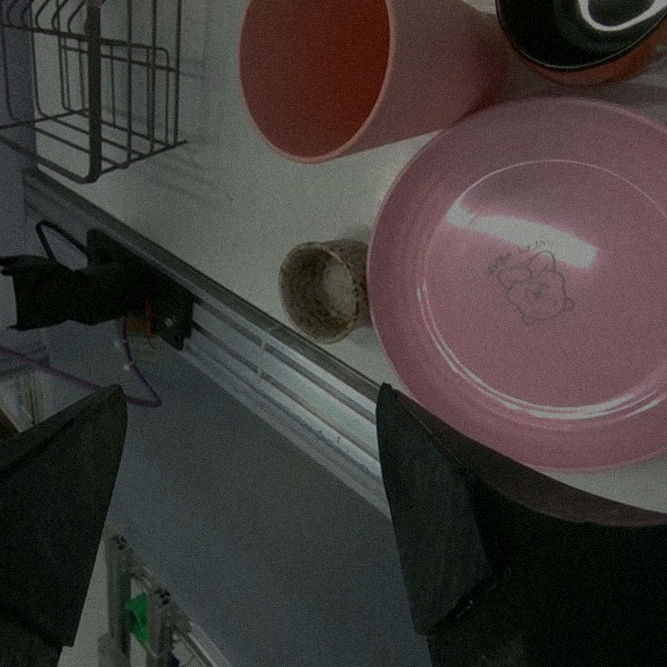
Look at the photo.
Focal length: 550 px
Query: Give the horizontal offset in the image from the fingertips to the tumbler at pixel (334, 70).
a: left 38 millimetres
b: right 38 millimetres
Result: b
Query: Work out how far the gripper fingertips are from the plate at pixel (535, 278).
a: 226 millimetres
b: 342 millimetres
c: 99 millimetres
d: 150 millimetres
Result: a
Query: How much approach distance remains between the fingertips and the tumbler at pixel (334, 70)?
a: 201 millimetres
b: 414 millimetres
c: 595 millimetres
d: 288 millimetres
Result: a
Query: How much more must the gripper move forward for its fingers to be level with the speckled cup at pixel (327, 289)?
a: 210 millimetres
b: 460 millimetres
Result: a
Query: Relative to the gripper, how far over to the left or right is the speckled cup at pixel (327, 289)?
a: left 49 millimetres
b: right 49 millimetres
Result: b
